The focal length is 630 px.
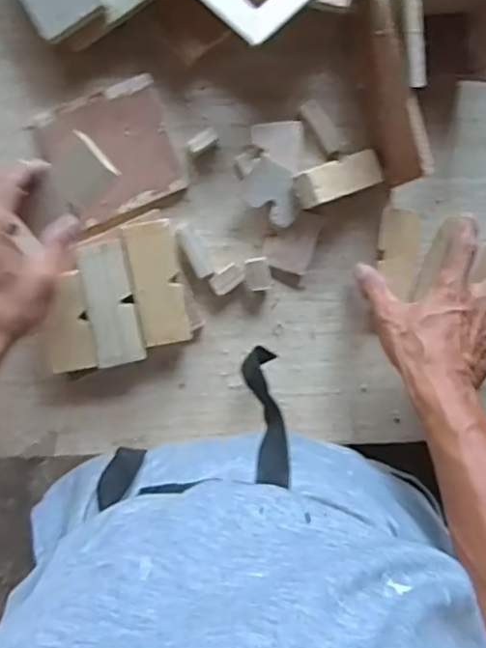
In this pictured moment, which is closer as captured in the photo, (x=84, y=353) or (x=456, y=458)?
(x=456, y=458)

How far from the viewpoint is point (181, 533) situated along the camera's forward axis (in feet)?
1.009

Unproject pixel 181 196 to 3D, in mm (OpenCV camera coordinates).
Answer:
(-57, -117, 571)

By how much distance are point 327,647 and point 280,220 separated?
1.229ft

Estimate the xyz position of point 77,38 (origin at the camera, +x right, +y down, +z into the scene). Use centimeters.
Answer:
(-14.5, -25.1, 53.6)

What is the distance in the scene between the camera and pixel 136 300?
1.822 feet

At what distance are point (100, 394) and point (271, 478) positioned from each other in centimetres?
22.1

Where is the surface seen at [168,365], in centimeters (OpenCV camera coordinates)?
(-6.9, 3.7, 58.0)

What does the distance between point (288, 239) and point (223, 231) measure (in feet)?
0.196

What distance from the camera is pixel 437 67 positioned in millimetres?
589

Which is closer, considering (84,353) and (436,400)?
(436,400)

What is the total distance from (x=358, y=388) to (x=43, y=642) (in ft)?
1.355

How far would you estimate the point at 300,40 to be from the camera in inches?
22.31

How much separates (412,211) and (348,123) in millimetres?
101

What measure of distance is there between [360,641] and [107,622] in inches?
4.26

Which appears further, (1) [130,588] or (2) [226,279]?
(2) [226,279]

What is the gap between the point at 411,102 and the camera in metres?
0.532

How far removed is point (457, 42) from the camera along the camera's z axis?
57.6cm

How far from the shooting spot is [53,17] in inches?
20.46

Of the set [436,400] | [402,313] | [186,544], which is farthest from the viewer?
[402,313]

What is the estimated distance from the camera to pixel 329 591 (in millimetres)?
288

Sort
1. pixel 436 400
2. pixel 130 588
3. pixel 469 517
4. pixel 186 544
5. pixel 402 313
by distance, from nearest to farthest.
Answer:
1. pixel 130 588
2. pixel 186 544
3. pixel 469 517
4. pixel 436 400
5. pixel 402 313

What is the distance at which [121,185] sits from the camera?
56.5cm
